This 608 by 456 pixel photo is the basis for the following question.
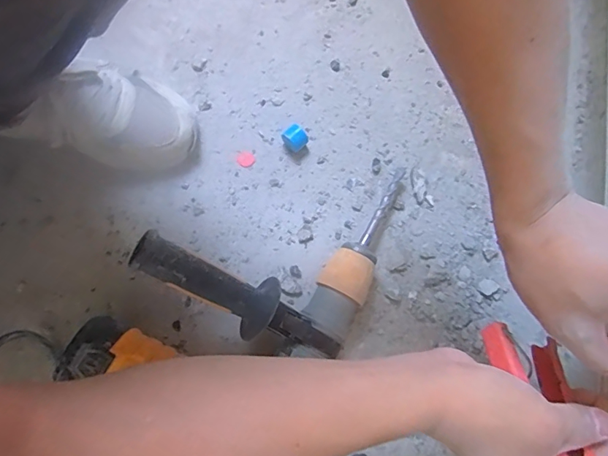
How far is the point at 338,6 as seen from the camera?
603 mm

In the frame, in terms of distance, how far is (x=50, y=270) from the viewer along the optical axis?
528mm

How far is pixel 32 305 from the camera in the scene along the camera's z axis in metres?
0.513

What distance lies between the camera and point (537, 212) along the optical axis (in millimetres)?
276

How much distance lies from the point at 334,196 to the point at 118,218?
256 millimetres

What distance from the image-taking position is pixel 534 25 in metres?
0.229

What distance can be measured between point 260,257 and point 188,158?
14.6 centimetres

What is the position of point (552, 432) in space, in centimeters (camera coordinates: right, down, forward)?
(14.6, 12.0, 26.8)

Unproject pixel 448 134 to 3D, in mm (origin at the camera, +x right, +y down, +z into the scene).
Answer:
(178, -116, 564)

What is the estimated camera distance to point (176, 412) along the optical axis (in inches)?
9.87

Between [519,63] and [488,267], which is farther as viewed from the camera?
[488,267]

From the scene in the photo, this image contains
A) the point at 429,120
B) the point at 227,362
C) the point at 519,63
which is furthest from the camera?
the point at 429,120

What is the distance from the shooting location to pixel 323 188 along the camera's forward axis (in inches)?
21.43

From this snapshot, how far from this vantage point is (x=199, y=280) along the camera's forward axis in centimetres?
40.6

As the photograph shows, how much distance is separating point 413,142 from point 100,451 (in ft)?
1.517

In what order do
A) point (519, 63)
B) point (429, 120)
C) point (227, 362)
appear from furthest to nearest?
point (429, 120)
point (227, 362)
point (519, 63)

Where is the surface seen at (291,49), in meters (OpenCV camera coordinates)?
(-0.015, -0.229, 0.587)

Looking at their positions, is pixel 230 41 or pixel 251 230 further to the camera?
pixel 230 41

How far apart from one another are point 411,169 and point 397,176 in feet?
0.098

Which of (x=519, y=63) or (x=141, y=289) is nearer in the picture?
(x=519, y=63)

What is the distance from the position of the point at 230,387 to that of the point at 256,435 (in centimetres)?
3.1

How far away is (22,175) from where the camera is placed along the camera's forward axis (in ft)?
1.801

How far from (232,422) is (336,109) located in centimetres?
41.5
